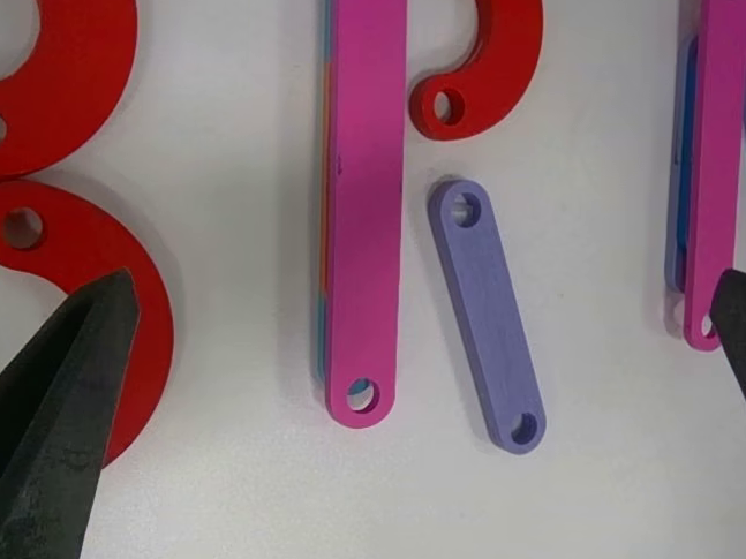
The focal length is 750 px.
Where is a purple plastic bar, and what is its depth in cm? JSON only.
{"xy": [464, 219], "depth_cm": 21.8}
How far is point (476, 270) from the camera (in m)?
0.216
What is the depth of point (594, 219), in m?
0.243
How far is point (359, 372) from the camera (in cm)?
19.9
